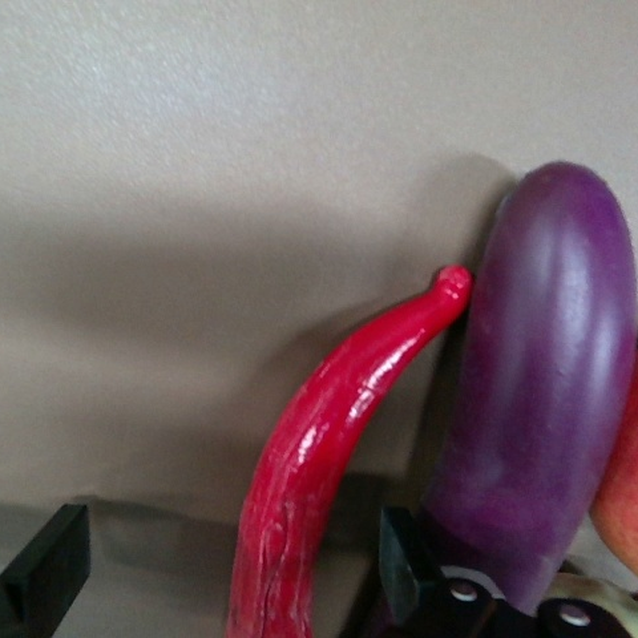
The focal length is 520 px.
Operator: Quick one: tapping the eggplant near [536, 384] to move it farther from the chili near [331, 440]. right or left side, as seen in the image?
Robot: left
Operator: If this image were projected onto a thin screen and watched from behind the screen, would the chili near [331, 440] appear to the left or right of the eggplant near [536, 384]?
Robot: right
